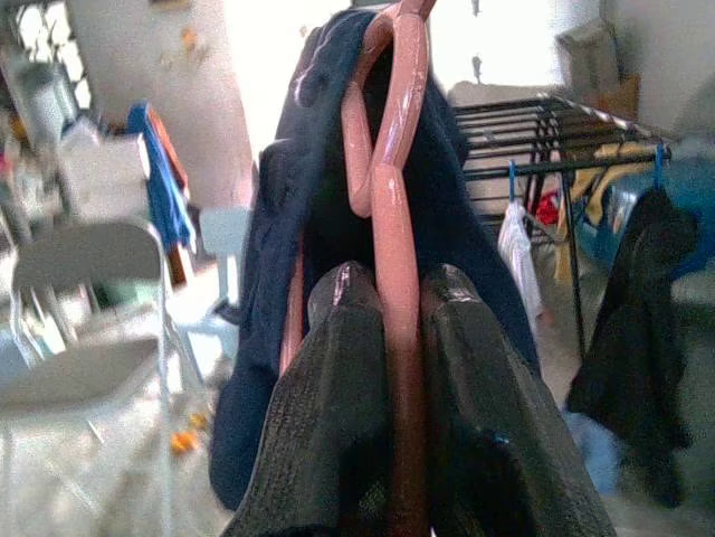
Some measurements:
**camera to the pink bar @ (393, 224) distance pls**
about 87 millimeters

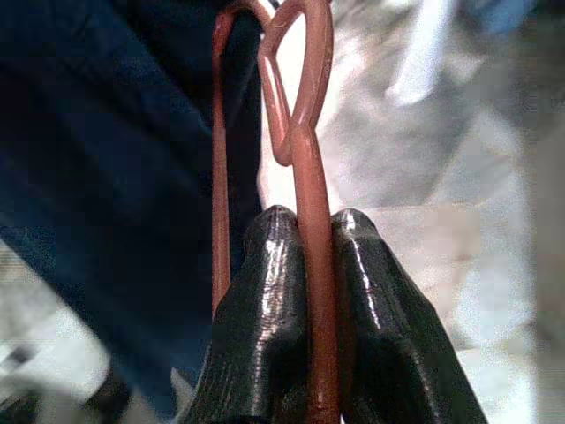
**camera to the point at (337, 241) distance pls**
about 75 millimeters

